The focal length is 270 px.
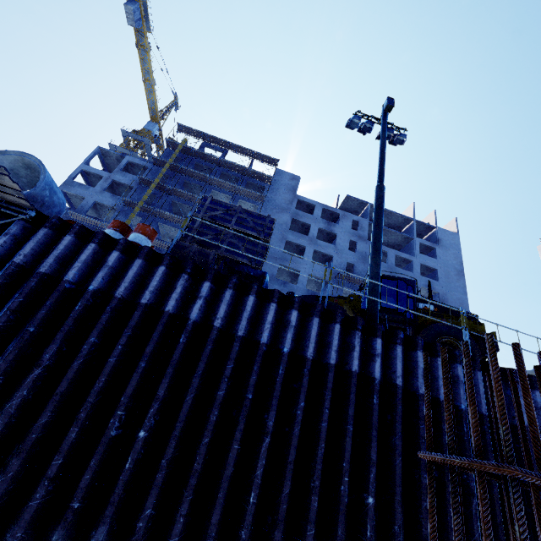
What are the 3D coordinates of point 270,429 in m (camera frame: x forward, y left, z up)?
(4.78, 0.01, -2.81)

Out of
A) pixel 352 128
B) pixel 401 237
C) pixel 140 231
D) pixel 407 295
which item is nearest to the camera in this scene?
pixel 140 231

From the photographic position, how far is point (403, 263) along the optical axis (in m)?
41.7

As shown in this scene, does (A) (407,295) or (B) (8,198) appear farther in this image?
(A) (407,295)

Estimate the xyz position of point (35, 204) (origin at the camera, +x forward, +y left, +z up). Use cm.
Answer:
(675, 585, 163)

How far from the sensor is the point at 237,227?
7754 mm

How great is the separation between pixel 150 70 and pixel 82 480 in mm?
63141

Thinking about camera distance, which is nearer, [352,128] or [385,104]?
[385,104]

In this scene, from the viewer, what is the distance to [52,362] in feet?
15.1

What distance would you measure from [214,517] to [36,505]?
2.46 m

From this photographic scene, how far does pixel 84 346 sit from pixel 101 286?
118 centimetres

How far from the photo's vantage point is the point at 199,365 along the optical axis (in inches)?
197

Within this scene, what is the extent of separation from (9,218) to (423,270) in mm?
46455

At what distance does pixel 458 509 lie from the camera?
119cm

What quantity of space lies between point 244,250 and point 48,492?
18.7 feet

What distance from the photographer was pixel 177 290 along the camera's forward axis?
559 cm

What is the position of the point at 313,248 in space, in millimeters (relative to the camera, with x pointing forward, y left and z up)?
(36938, -5829, 2943)

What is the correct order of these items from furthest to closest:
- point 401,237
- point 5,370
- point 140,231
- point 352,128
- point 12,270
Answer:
point 401,237 → point 352,128 → point 140,231 → point 12,270 → point 5,370

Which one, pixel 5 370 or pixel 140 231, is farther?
pixel 140 231

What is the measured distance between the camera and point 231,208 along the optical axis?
26.3 feet

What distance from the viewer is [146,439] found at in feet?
14.3

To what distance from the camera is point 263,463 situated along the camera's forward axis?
14.8 ft

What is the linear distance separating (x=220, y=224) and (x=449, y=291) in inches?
1624
